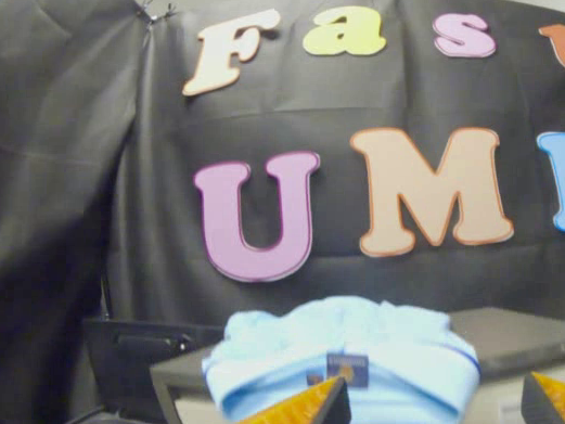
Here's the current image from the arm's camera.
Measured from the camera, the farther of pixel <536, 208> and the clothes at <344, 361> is pixel <536, 208>.
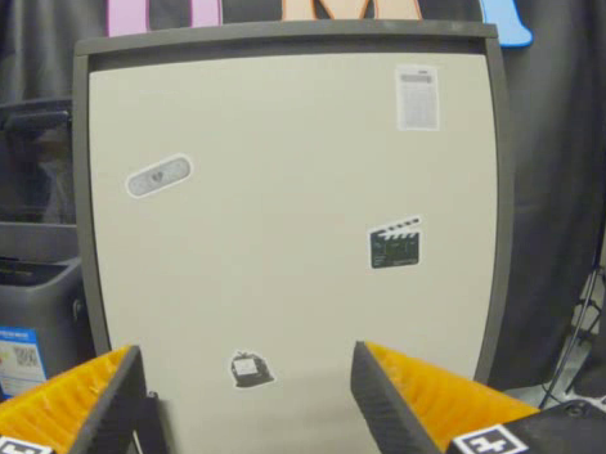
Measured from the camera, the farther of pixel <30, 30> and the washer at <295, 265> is pixel <30, 30>.
